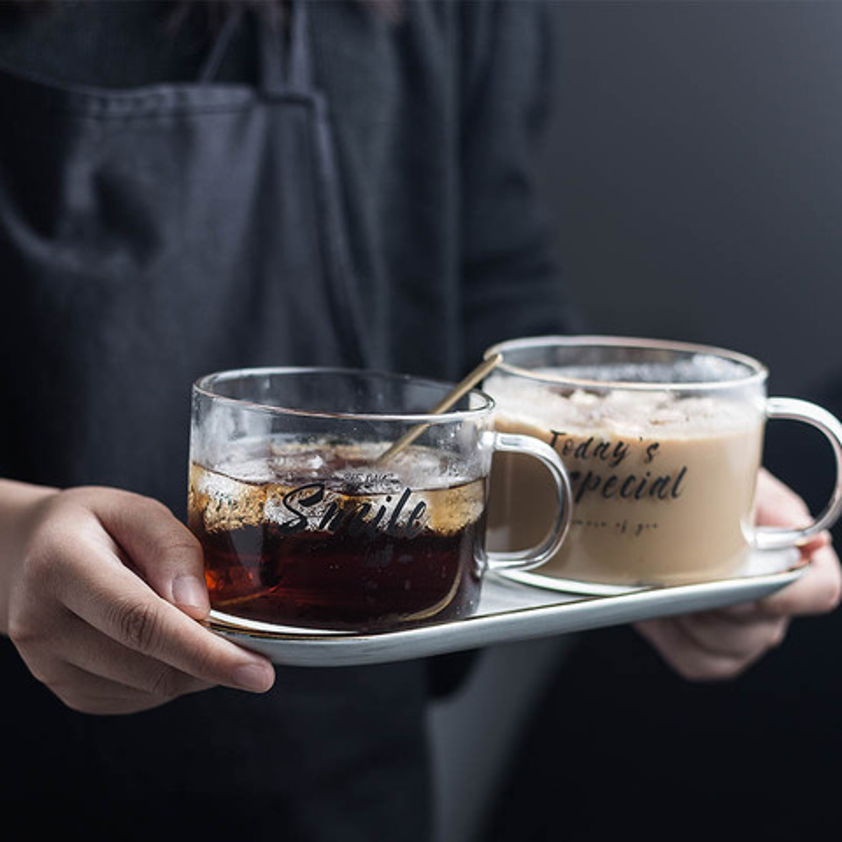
[INFO] grip width for the clear glass mug at 349,499 (meters): 0.085
[INFO] 3D dist the white ceramic tray at 509,618 to the gold spoon at 442,406 (meters): 0.078
[INFO] length of the clear glass mug at 349,499 (meters): 0.124
[INFO] the gold spoon at 442,406 z distance from camera (meters): 0.629
